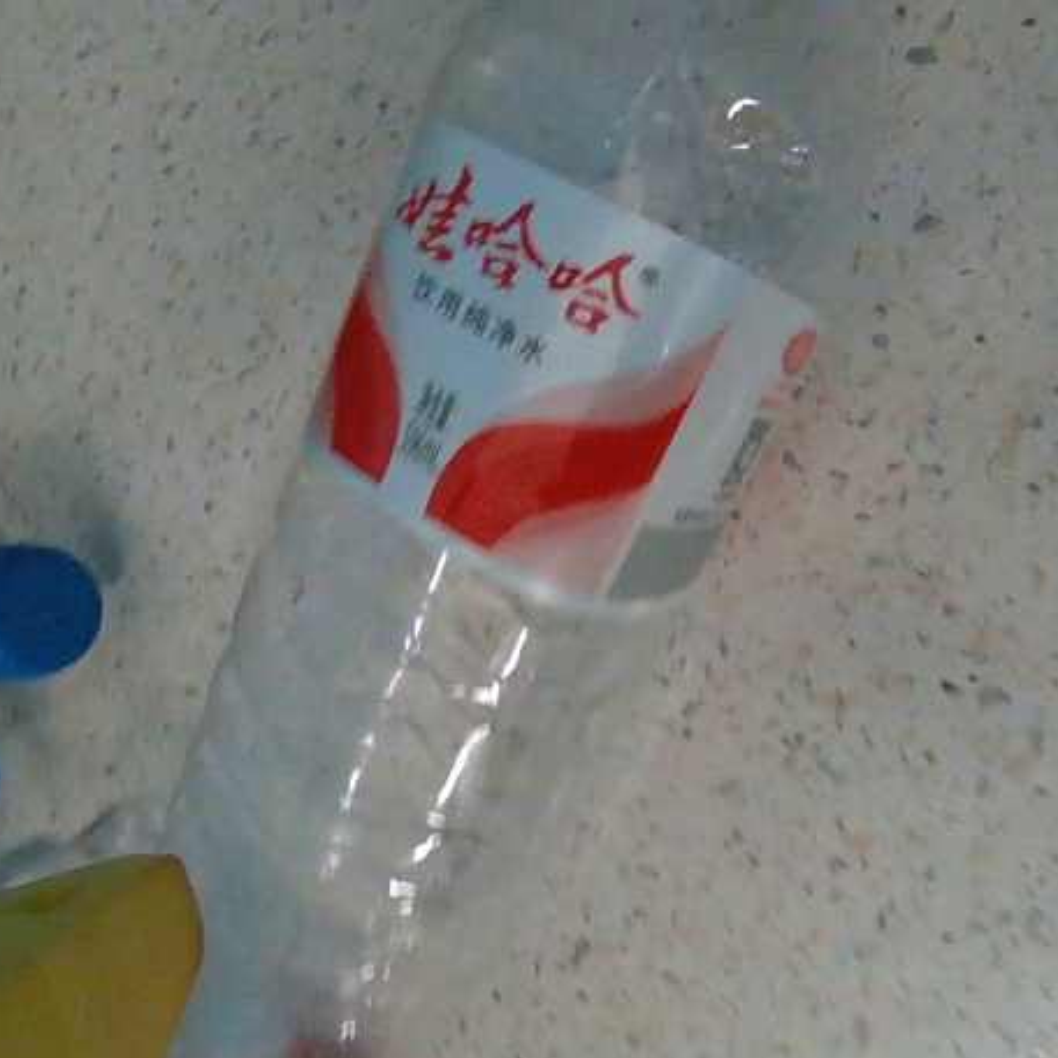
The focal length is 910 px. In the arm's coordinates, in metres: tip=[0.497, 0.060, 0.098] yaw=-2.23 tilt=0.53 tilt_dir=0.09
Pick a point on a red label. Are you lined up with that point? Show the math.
Red label: at (541, 395)
Where the gripper would land: (808, 718)
Gap right in the image ~ -0.020 m
Gap up in the image ~ 0.054 m
Image right, in the arm's axes = (cos(yaw), sin(yaw)) = (cos(-2.23), sin(-2.23)) = (-0.612, -0.790)
Image up, in the arm's axes = (-sin(yaw), cos(yaw)) = (0.790, -0.612)
Move = gap right * image right + gap up * image up = -0.020 * (-0.612, -0.790) + 0.054 * (0.790, -0.612) = (0.055, -0.017) m
Target = tip + move = (0.497, 0.060) + (0.055, -0.017) = (0.552, 0.043) m
Distance to move = sqrt(0.055**2 + (-0.017)**2) = 0.058 m
Lined up (within 0.02 m)? 0.058 >= 0.02, so no
